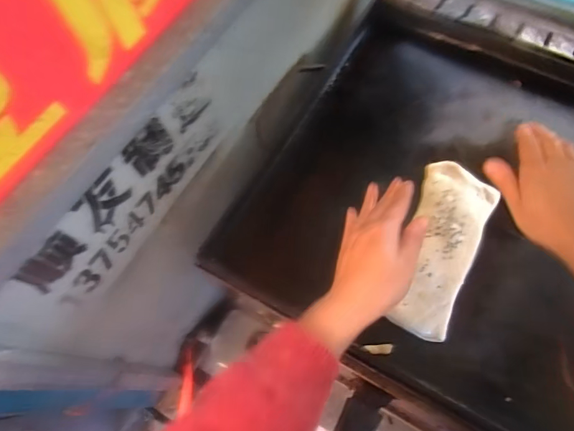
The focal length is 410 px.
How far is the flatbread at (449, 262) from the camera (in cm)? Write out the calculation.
Edges: (468, 170), (405, 330)
Physical size ~ 20.7 cm
Apparent size = sqrt((468 - 405)**2 + (330 - 170)**2) = 172 px
Depth = focal length * physical size / apparent size = 410 * 20.7 / 172 = 49.3 cm
